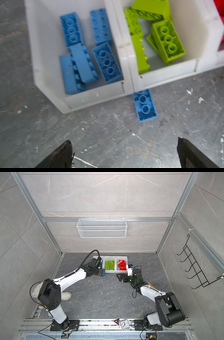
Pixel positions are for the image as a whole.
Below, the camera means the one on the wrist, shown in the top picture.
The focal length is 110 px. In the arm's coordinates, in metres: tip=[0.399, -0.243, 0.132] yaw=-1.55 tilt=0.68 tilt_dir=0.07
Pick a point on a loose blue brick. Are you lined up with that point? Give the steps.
Loose blue brick: at (144, 105)
Going straight down, the gripper lands at: (127, 127)
Offset right in the picture ≈ 0.029 m
Offset up in the picture ≈ 0.035 m
Picture right, in the arm's axes = (cos(yaw), sin(yaw)) = (cos(-1.55), sin(-1.55)) = (0.021, -1.000)
Picture up, in the arm's axes = (-sin(yaw), cos(yaw)) = (1.000, 0.021)
Move = offset right × picture right + offset up × picture up = 0.029 × (0.021, -1.000) + 0.035 × (1.000, 0.021) = (0.036, -0.028) m
Goal = tip + move = (0.399, -0.243) + (0.036, -0.028) = (0.435, -0.271) m
Distance to move = √(0.036² + (-0.028)²) = 0.046 m
Lined up (within 0.02 m)? 0.046 ≥ 0.02, so no
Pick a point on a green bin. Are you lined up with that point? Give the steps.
Green bin: at (191, 30)
Going straight down, the gripper lands at: (127, 127)
Offset right in the picture ≈ 0.103 m
Offset up in the picture ≈ 0.142 m
Picture right, in the arm's axes = (cos(yaw), sin(yaw)) = (cos(-1.55), sin(-1.55)) = (0.021, -1.000)
Picture up, in the arm's axes = (-sin(yaw), cos(yaw)) = (1.000, 0.021)
Move = offset right × picture right + offset up × picture up = 0.103 × (0.021, -1.000) + 0.142 × (1.000, 0.021) = (0.144, -0.100) m
Goal = tip + move = (0.399, -0.243) + (0.144, -0.100) = (0.543, -0.343) m
Distance to move = √(0.144² + (-0.100)²) = 0.175 m
Lined up (within 0.02 m)? 0.175 ≥ 0.02, so no
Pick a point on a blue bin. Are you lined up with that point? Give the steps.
Blue bin: at (44, 38)
Going straight down, the gripper lands at: (127, 127)
Offset right in the picture ≈ -0.122 m
Offset up in the picture ≈ 0.126 m
Picture right, in the arm's axes = (cos(yaw), sin(yaw)) = (cos(-1.55), sin(-1.55)) = (0.021, -1.000)
Picture up, in the arm's axes = (-sin(yaw), cos(yaw)) = (1.000, 0.021)
Move = offset right × picture right + offset up × picture up = -0.122 × (0.021, -1.000) + 0.126 × (1.000, 0.021) = (0.123, 0.125) m
Goal = tip + move = (0.399, -0.243) + (0.123, 0.125) = (0.522, -0.118) m
Distance to move = √(0.123² + 0.125²) = 0.175 m
Lined up (within 0.02 m)? 0.175 ≥ 0.02, so no
